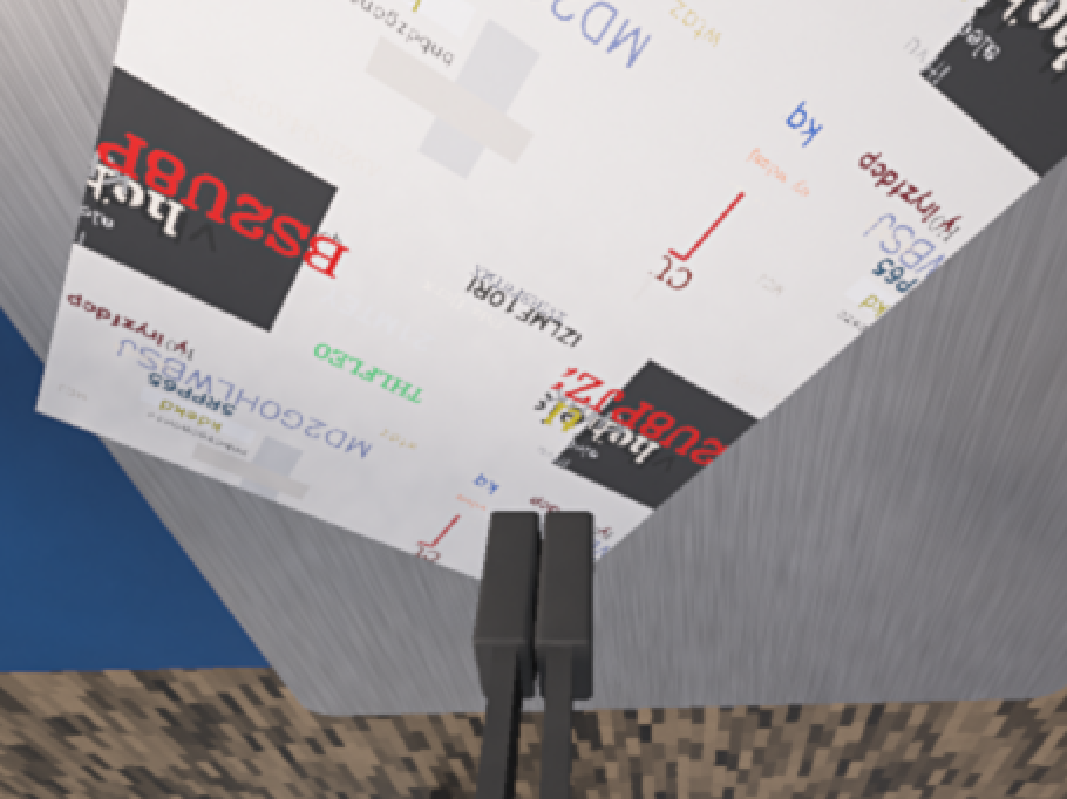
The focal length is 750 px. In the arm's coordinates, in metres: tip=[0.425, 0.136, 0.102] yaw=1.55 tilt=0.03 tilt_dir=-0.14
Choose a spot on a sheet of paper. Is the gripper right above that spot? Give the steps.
Sheet of paper: at (573, 146)
Spot straight below the gripper: (563, 270)
Gap right in the picture ~ 0.004 m
Gap up in the picture ~ 0.037 m
Picture right, in the arm's axes = (cos(yaw), sin(yaw)) = (cos(1.55), sin(1.55)) = (0.021, 1.000)
Picture up, in the arm's axes = (-sin(yaw), cos(yaw)) = (-1.000, 0.021)
Move = gap right * picture right + gap up * picture up = 0.004 * (0.021, 1.000) + 0.037 * (-1.000, 0.021) = (-0.037, 0.005) m
New position = tip + move = (0.425, 0.136) + (-0.037, 0.005) = (0.388, 0.141) m
Distance to move = sqrt((-0.037)**2 + 0.005**2) = 0.037 m
Lined up (within 0.02 m)? 0.037 >= 0.02, so no
